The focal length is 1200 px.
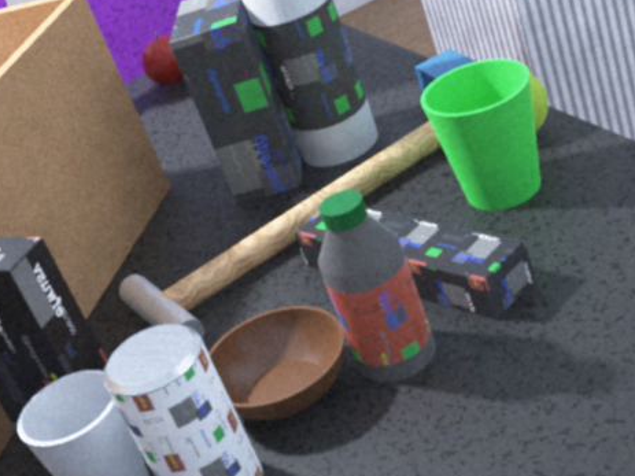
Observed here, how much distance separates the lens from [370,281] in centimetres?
79.9

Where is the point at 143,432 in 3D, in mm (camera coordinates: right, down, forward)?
(-108, 121, 740)

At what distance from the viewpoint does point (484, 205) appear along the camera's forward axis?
38.67 inches

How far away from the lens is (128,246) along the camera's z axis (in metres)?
1.121

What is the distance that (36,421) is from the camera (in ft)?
2.661

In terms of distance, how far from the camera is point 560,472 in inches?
28.56

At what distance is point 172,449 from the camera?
29.22 inches

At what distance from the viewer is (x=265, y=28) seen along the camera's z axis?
3.497 feet

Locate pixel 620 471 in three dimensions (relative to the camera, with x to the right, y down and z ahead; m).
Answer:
(0.176, 0.136, 0.712)

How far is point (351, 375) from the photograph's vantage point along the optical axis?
34.01 inches

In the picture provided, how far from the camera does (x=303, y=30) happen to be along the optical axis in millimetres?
1060
